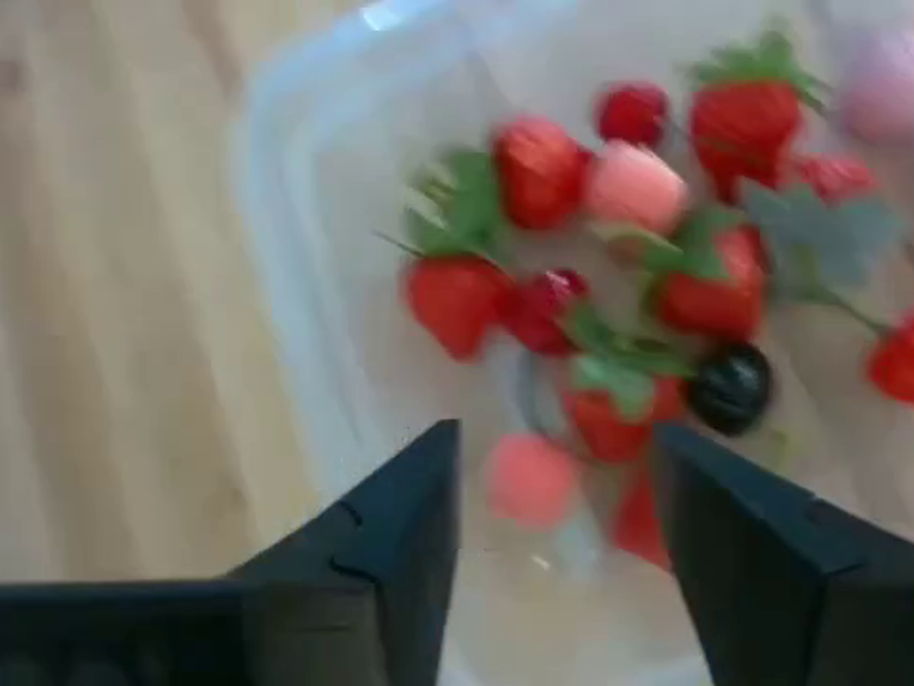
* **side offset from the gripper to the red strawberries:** Left 0.004 m
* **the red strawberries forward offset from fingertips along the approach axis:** 0.081 m
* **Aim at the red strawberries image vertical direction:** Up
